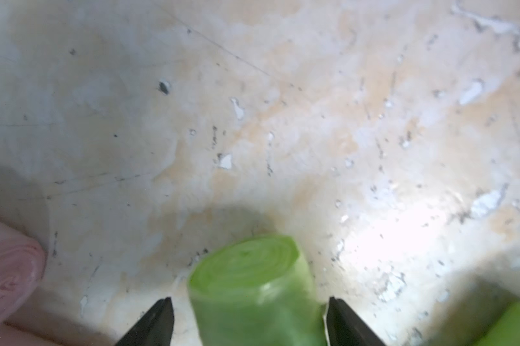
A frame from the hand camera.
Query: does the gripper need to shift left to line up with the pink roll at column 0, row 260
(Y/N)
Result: Y
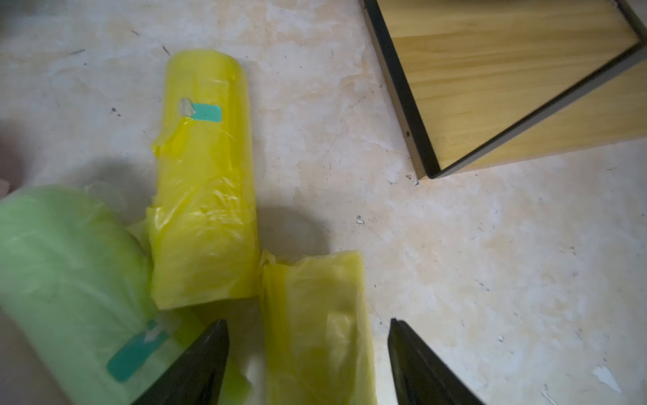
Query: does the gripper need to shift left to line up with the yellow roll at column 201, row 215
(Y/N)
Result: Y
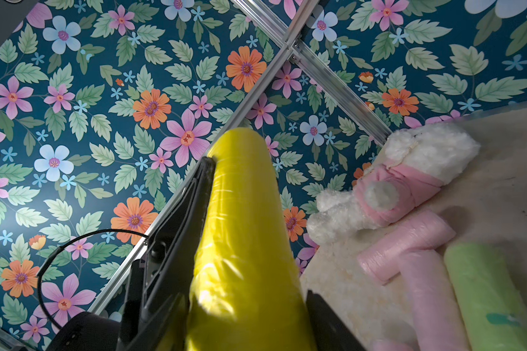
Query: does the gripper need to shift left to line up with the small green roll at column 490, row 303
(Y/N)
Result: N
